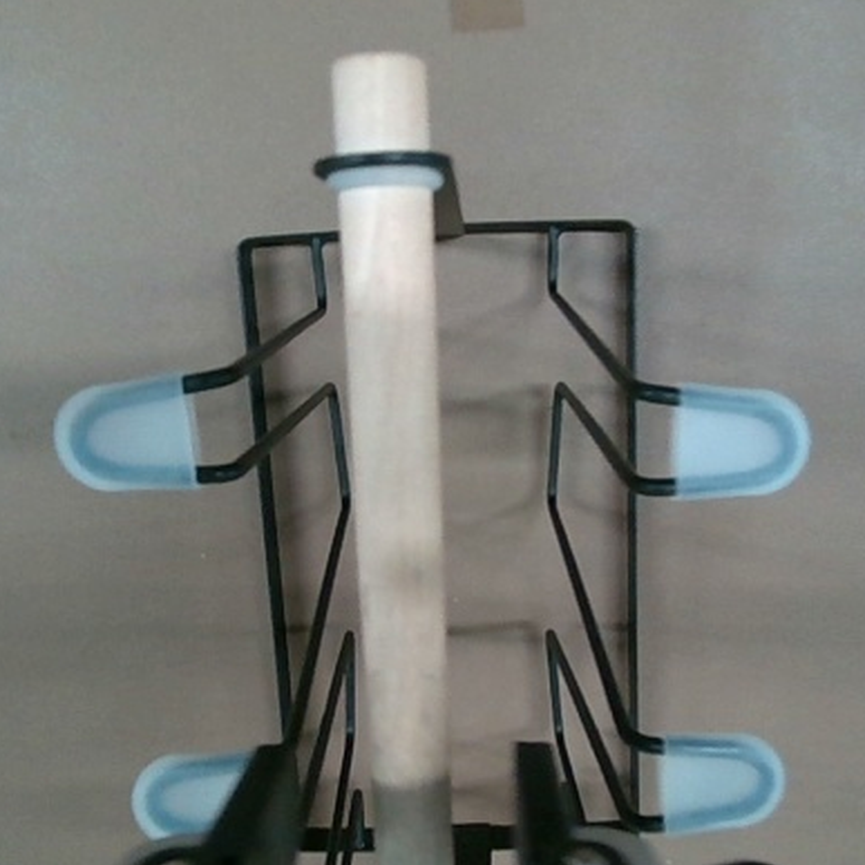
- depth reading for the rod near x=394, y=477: 13.0 centimeters.
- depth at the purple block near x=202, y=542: Can't see any purple block.
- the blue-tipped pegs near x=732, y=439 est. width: 2.5 centimeters.
